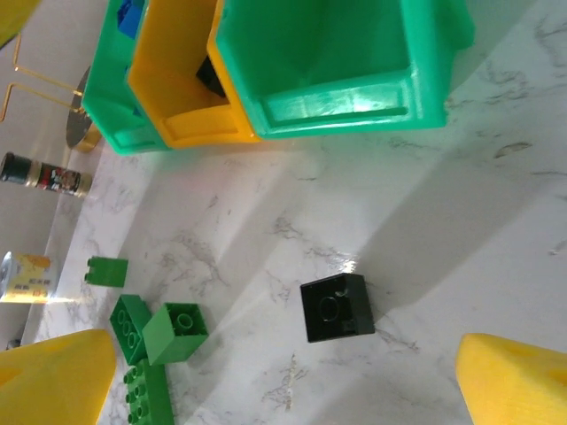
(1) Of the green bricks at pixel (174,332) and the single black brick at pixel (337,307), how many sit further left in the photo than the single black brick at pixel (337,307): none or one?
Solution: one
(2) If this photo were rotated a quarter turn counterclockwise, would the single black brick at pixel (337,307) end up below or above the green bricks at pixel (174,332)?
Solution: above
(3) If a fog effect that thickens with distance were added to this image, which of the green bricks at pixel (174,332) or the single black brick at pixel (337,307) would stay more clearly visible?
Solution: the single black brick
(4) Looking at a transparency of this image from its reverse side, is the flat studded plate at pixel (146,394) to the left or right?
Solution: right
